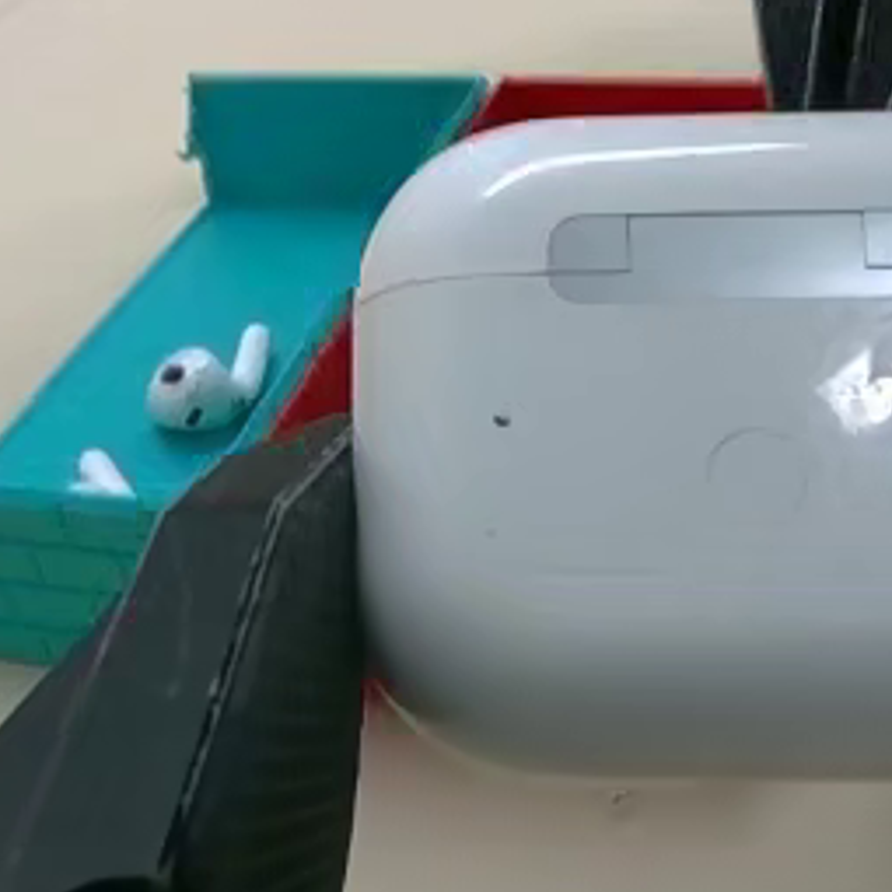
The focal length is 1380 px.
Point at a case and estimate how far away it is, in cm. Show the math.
Location: (750, 473)
Opposite edges: (750, 117), (750, 774)
Apparent size = 774 - 117 = 657 px
Physical size ≈ 4.3 cm
Depth = focal length · physical size / apparent size = 1380 · 4.3 / 657 = 9.0 cm
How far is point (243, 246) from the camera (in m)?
0.315
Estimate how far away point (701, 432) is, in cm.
8.5
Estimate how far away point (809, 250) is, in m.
0.088
